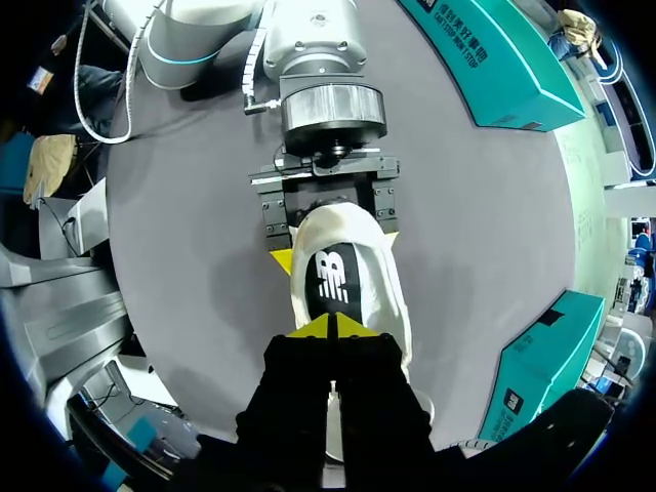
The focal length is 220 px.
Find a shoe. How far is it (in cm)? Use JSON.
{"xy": [344, 274], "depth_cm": 20.7}
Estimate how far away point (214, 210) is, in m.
0.231
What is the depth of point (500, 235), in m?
0.263
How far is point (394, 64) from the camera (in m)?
0.243
